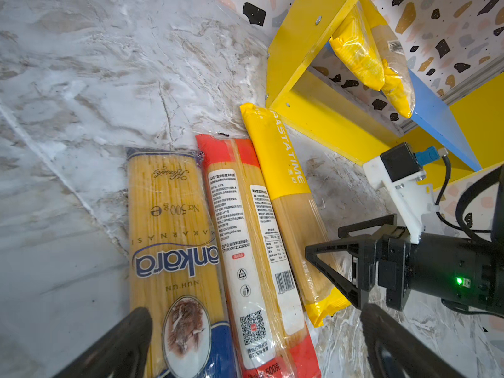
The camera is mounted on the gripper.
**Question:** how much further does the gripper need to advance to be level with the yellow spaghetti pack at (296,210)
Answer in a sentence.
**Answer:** Along where the gripper points, the separation between its tips and the yellow spaghetti pack at (296,210) is 18.8 cm.

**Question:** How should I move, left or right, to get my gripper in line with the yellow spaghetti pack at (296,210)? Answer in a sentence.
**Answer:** Measured against the claw, the yellow spaghetti pack at (296,210) lies right.

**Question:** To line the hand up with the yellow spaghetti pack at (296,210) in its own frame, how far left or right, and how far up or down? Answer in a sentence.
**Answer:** Aligning the claw with the yellow spaghetti pack at (296,210) in the tool frame takes 5.5 cm to the right and 5.4 cm down.

